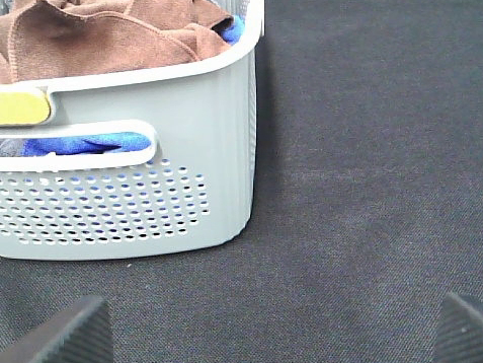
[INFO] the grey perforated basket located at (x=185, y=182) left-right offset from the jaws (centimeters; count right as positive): -5.9
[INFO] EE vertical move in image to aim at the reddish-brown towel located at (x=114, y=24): up
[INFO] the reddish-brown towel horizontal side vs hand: left
